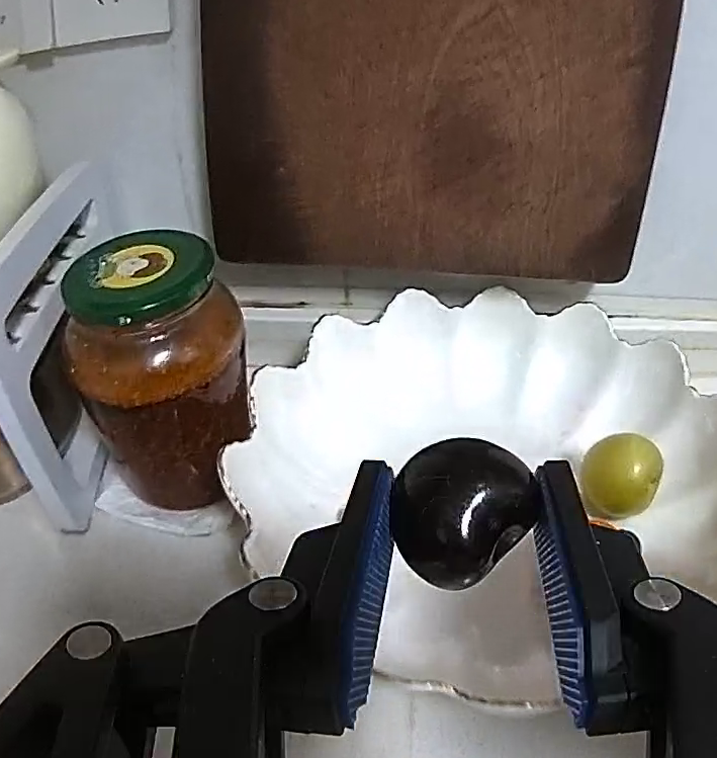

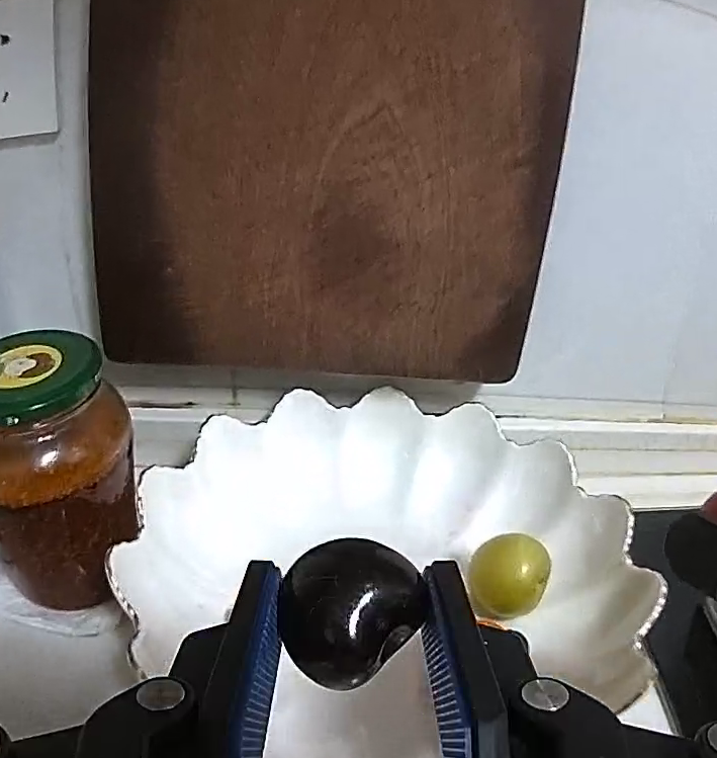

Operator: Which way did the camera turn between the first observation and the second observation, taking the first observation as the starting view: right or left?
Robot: Right
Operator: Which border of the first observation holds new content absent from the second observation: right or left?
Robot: Left
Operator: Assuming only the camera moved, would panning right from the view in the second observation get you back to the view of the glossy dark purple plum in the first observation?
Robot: No
